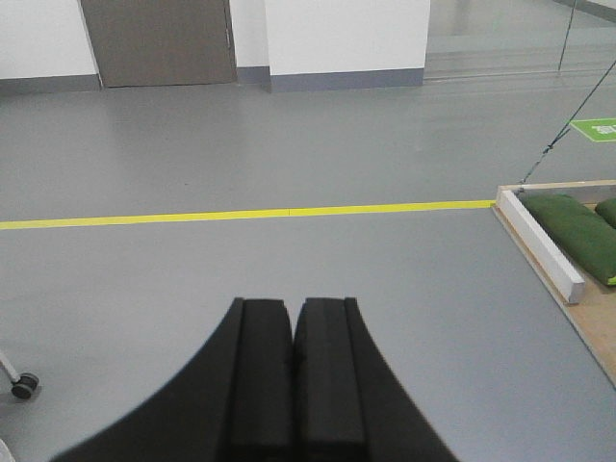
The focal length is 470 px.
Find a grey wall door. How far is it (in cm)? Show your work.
Pixel: (159, 38)
Edges: (90, 43), (233, 43)
Size in pixels = 233 - 90 = 143 px
Real size ≈ 92.7 cm
Depth = focal length × real size / size in pixels = 470 × 92.7 / 143 = 304.7 cm
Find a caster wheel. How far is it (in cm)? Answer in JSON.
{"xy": [24, 385], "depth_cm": 114.2}
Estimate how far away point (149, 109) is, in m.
2.88
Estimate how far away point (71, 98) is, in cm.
313.0
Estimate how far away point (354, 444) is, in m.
0.08
